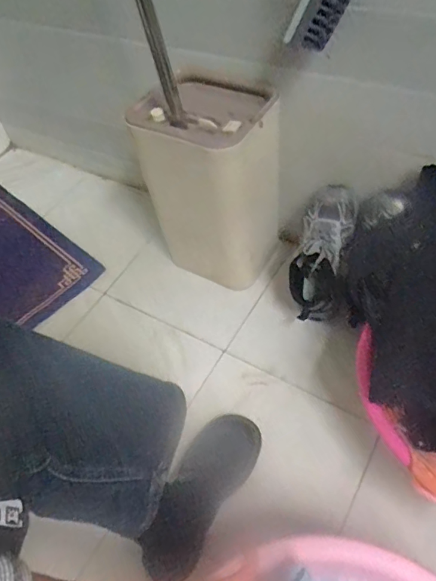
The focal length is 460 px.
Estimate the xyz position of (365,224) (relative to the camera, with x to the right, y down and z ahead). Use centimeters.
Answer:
(25.8, -11.5, 79.9)

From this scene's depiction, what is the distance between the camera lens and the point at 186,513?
67.5cm

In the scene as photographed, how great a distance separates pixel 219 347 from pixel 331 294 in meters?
0.233

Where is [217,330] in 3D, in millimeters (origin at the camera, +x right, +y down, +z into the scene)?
(-1, 77, 885)

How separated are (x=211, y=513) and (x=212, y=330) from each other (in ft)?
1.074

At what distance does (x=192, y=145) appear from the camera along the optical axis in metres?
0.674

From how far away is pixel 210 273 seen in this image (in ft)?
3.051

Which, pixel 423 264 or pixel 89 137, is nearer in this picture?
pixel 423 264

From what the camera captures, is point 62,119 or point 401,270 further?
point 62,119

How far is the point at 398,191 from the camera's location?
744 mm

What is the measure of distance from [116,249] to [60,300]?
7.50 inches

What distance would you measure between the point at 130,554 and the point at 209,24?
2.776 feet

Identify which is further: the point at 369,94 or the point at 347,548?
the point at 369,94

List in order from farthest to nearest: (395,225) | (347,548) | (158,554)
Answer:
(395,225) → (158,554) → (347,548)

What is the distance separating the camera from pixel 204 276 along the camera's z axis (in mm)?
943

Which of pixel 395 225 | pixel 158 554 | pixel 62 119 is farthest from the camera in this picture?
pixel 62 119

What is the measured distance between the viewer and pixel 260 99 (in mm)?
728

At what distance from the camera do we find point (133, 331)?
3.094 feet

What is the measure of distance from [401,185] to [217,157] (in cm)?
30.6

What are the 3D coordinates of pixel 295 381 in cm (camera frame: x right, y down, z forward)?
(13.7, 16.0, 80.9)

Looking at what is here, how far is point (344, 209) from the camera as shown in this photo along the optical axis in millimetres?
805

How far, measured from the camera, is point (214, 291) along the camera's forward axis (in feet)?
3.033

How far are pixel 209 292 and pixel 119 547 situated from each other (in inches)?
18.40
